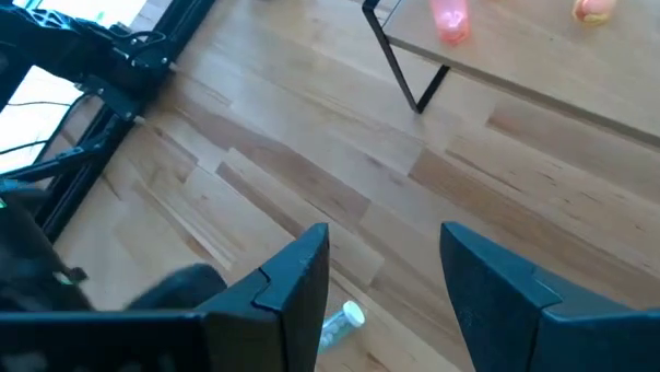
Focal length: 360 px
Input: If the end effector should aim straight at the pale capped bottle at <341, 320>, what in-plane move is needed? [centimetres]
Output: Just 2.8 centimeters to the left and 22.3 centimeters down.
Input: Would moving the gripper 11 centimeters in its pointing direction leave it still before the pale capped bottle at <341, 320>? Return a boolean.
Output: true
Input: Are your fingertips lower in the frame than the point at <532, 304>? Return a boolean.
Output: False.
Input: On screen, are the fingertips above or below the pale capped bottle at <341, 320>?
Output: The fingertips appear above the pale capped bottle at <341, 320> in the 2D image.
